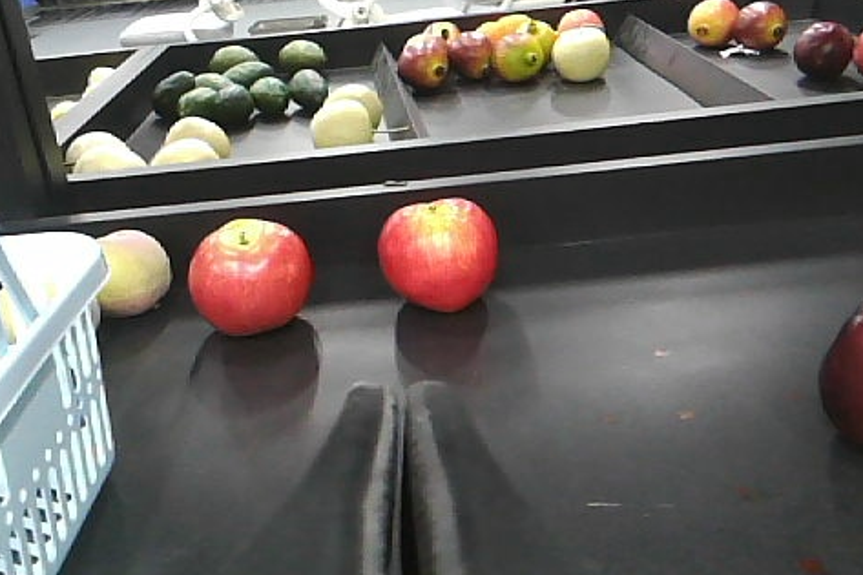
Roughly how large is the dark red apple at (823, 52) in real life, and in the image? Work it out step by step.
Physical size: about 7.7 cm
Opposite edges: (823, 20), (823, 79)
Apparent size = 79 - 20 = 59 px
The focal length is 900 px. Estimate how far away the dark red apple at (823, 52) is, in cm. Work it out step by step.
Distance = focal length * physical size / apparent size = 900 * 7.7 / 59 = 117.5 cm
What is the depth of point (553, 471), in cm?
54.2
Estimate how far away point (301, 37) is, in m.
1.591
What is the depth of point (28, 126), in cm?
86.5
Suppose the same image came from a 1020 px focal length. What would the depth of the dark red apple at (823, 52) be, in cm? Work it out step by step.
Distance = focal length * physical size / apparent size = 1020 * 7.7 / 59 = 133.1 cm
